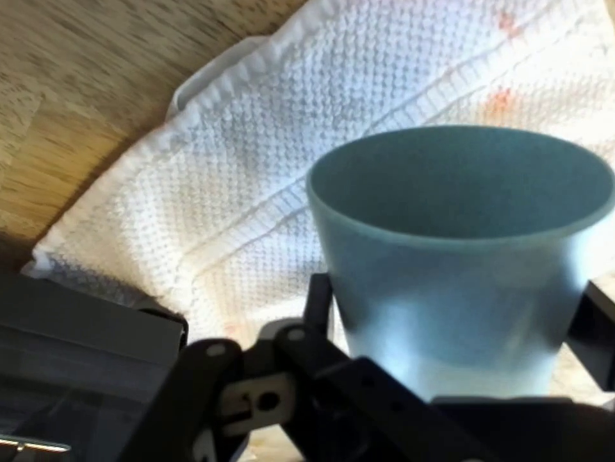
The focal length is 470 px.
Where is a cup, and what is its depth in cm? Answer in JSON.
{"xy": [460, 209], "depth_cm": 18.0}
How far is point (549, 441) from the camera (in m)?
0.085
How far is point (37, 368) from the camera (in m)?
0.206
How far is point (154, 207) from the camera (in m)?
0.220
